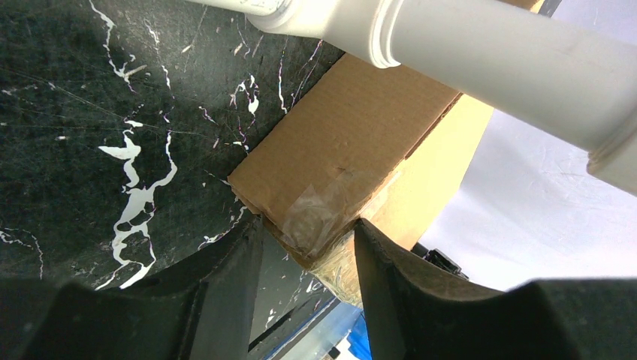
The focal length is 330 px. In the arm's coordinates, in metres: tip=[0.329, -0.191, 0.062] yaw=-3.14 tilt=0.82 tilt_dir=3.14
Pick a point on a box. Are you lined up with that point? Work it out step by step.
Box: pixel (366, 154)
Where the gripper would land, going straight down: (307, 221)
Error right in the image ≈ 0.036 m
Error up in the image ≈ 0.020 m
Image right, in the arm's axes = (cos(yaw), sin(yaw)) = (cos(-3.14), sin(-3.14)) = (-1.000, -0.002)
Image up, in the arm's axes = (-sin(yaw), cos(yaw)) = (0.002, -1.000)
Move = error right × image right + error up × image up = 0.036 × (-1.000, -0.002) + 0.020 × (0.002, -1.000) = (-0.036, -0.020) m
New position = tip + move = (0.329, -0.191) + (-0.036, -0.020) = (0.293, -0.211) m
Length of the move = √((-0.036)² + (-0.020)²) = 0.041 m
Lined up (within 0.02 m)? 0.041 ≥ 0.02, so no
